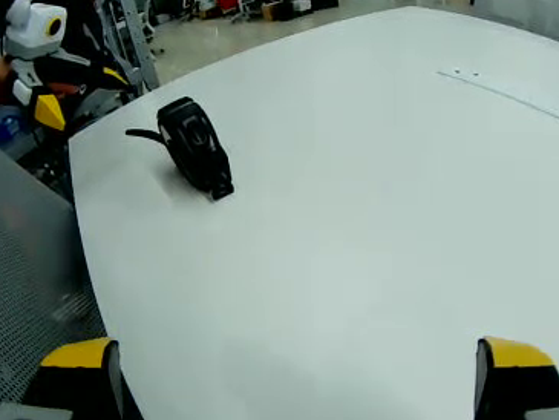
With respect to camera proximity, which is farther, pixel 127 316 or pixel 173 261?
pixel 173 261

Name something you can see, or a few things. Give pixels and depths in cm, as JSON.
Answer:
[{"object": "tape measure", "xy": [198, 144], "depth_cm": 30.4}, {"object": "power strip", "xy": [523, 98], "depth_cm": 37.0}]

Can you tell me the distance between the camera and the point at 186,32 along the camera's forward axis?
14.705 feet

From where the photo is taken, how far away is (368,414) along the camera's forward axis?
157 mm

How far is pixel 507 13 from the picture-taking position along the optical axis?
73.3 centimetres

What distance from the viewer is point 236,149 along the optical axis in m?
0.384

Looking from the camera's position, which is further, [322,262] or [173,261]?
[173,261]

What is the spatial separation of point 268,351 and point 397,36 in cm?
73.0

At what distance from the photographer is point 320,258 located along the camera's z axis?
0.814 feet

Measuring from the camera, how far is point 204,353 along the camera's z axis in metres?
0.205

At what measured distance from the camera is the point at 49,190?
345mm

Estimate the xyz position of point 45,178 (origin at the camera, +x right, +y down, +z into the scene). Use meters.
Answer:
(-1.056, -0.122, 1.172)

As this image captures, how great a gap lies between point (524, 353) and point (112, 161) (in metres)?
0.495

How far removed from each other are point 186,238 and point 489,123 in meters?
0.379

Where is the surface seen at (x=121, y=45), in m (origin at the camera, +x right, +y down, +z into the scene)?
(-0.769, -0.769, 1.271)

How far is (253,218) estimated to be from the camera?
0.293 m

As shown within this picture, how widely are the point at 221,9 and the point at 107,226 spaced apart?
214.43 inches

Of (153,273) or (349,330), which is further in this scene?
(153,273)
